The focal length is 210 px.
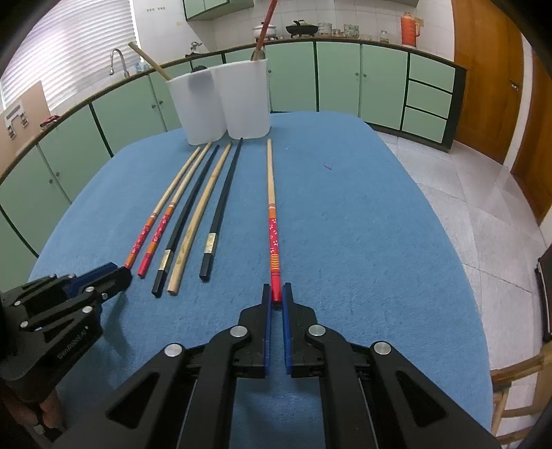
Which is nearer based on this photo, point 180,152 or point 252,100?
point 252,100

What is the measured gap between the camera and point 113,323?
123 millimetres

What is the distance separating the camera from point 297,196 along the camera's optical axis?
197 mm

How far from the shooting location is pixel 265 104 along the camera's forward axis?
0.27m

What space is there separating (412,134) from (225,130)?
1.70 metres

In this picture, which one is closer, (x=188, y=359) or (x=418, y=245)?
(x=188, y=359)

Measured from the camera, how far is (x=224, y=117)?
0.29 metres

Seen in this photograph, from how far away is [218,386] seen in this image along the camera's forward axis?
47 millimetres

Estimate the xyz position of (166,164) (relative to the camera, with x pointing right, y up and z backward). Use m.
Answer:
(-0.172, 0.110, -0.285)

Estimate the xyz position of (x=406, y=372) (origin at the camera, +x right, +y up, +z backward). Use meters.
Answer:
(0.041, -0.043, -0.047)

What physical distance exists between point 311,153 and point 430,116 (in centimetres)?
166.3

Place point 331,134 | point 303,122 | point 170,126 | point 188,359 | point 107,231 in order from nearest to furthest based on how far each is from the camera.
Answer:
1. point 188,359
2. point 107,231
3. point 331,134
4. point 303,122
5. point 170,126

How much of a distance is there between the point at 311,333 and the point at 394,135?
188.0cm

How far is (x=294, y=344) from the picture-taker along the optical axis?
7.1cm

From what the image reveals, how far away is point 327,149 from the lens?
0.26m

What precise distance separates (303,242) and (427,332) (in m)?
0.11

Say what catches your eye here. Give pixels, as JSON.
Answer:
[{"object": "wooden chopstick", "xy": [148, 60]}, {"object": "red chopstick", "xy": [265, 24]}, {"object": "sink tap", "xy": [124, 67]}, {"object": "wooden chair", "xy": [510, 390]}]

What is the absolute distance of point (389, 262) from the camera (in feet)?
0.46
